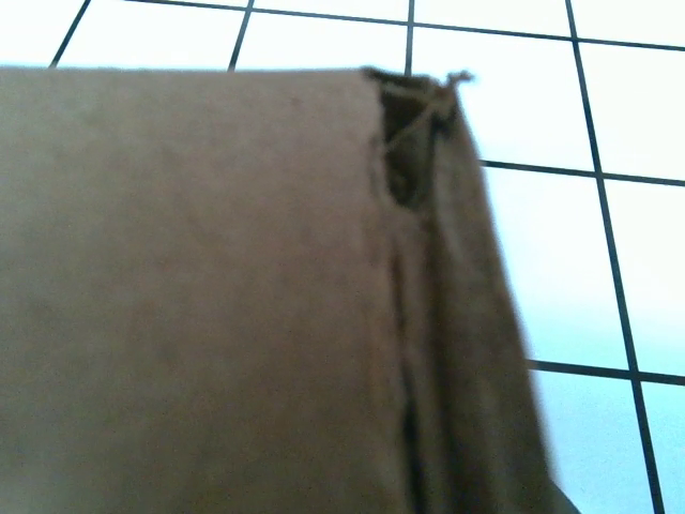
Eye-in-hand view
(1) Could you estimate how far point 428,215 is from the camera in millimeters? Write numbers in words.
Solution: two hundred two millimetres
(2) Of point 470,40 and point 143,303, which has the smaller depth?
Solution: point 143,303
(3) Of the two, point 236,242 and point 559,446, which is closest to the camera?
Solution: point 559,446
(4) How far away from the viewer does point 151,329 sit in millimeters? Write numbers in words.
Solution: one hundred sixty-nine millimetres
(5) Could you work out the distance between point 428,215 and point 143,303 in millimeters? Write numbers in words.
Solution: one hundred thirty-three millimetres
(6) Let me know the depth of point 202,331. Answer in millimeters. Write numbers in words.
Solution: one hundred sixty-eight millimetres
(7) distance from point 236,242 to point 559,446 in millimeters? Write numbers in words.
Solution: one hundred fifty-six millimetres
